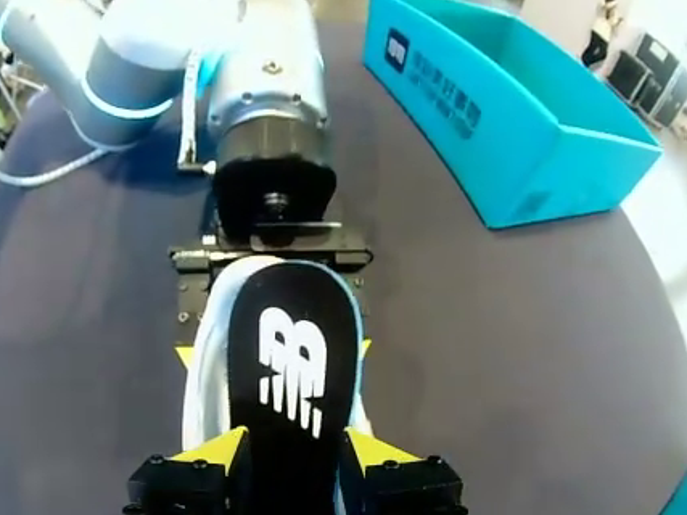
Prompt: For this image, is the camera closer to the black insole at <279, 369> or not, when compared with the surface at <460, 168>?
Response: Yes

